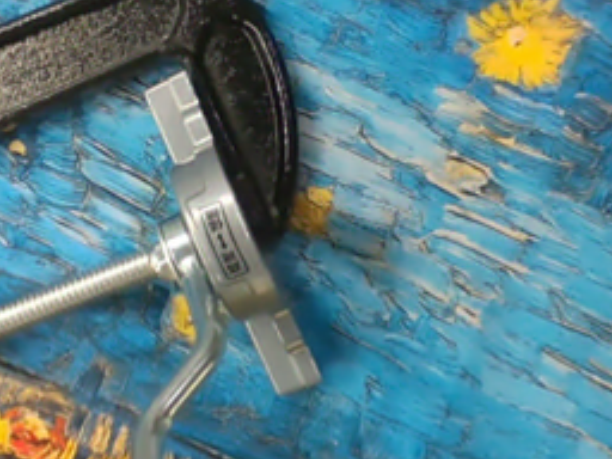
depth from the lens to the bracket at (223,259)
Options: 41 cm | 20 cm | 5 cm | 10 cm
41 cm
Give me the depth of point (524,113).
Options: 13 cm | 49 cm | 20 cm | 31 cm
49 cm
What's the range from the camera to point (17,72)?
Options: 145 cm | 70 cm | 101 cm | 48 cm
48 cm
